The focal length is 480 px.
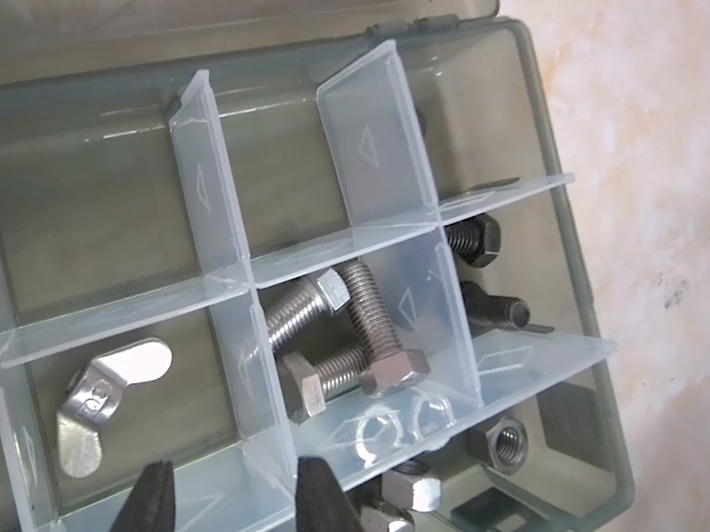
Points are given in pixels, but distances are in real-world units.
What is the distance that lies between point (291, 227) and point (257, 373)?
7.3cm

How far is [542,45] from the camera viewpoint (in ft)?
0.993

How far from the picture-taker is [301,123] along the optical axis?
0.692 ft

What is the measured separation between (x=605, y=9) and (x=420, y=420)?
0.911 feet

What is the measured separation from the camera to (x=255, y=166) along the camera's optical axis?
199mm

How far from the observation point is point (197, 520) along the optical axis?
14.8 centimetres

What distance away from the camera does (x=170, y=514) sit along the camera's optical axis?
0.086 m

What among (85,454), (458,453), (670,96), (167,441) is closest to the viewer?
(85,454)

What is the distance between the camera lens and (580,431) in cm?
25.8

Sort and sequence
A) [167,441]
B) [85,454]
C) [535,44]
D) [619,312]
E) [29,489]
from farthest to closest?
[619,312] > [535,44] > [167,441] > [85,454] > [29,489]

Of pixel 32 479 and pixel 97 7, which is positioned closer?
pixel 32 479

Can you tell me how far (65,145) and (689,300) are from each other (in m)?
0.375

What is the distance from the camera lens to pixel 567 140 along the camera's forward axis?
311 mm

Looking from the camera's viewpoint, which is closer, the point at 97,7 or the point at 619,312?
the point at 97,7

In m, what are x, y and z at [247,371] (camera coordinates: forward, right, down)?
(0.166, -0.038, 0.034)

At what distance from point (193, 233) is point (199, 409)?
0.217 feet

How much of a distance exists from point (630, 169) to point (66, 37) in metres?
0.324

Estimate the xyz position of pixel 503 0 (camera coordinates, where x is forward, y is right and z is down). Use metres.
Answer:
(0.287, 0.078, -0.138)

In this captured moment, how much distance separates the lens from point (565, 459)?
268mm

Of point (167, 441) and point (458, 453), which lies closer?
point (167, 441)

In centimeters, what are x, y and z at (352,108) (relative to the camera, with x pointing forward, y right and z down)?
(19.8, -0.2, -6.0)

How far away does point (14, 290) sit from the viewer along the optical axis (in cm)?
14.7

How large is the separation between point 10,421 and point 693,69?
17.25 inches
